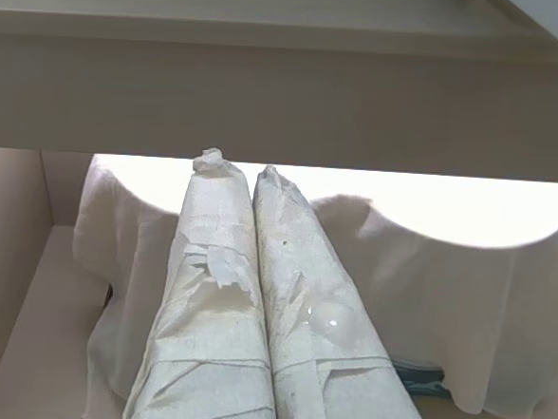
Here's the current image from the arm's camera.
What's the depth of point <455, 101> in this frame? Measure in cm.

40.2 centimetres

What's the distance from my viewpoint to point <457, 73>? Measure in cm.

39.0 centimetres

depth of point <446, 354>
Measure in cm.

68.5 centimetres

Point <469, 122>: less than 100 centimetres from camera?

Yes

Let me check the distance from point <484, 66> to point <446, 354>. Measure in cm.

38.9 centimetres

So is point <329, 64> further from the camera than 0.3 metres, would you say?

Yes

